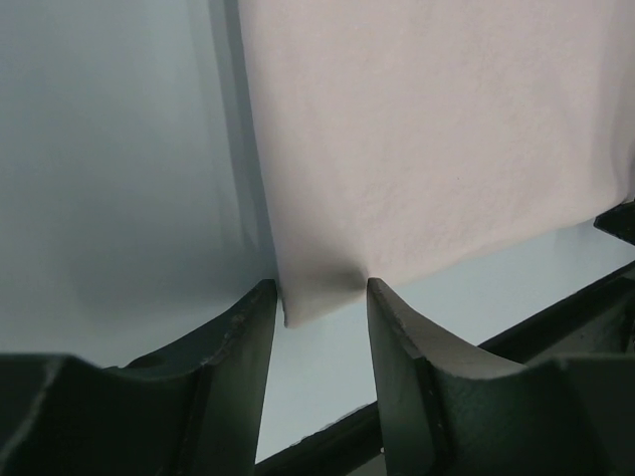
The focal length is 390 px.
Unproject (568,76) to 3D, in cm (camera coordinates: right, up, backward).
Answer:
(12.8, 8.2, -19.7)

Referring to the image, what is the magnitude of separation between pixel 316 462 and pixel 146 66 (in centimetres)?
19.4

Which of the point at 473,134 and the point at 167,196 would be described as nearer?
the point at 167,196

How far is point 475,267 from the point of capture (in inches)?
8.43

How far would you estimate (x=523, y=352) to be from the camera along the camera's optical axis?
0.910ft

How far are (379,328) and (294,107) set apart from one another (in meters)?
0.07

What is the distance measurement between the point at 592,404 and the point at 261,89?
113 millimetres

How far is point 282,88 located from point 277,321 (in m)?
0.09

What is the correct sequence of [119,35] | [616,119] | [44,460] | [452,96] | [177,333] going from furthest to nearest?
[616,119]
[452,96]
[177,333]
[119,35]
[44,460]

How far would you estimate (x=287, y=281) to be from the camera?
142 mm

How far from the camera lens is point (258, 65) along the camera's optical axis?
0.384 ft

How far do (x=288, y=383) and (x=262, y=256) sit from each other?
0.06 metres

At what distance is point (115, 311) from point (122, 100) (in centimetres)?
6.3

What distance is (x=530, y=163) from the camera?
201 mm

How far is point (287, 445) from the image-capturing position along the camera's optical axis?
18.2 centimetres

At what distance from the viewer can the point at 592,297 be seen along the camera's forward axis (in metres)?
0.32

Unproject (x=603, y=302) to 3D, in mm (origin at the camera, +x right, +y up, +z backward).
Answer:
(241, -55, -324)

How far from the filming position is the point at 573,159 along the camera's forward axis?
22.0 centimetres

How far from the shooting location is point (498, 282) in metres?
0.23

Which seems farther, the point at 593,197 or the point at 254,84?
the point at 593,197

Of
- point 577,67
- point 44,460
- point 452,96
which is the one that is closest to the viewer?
point 44,460

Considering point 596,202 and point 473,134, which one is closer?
point 473,134

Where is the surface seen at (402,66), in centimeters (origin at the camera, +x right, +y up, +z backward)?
(3.1, 6.3, -14.3)
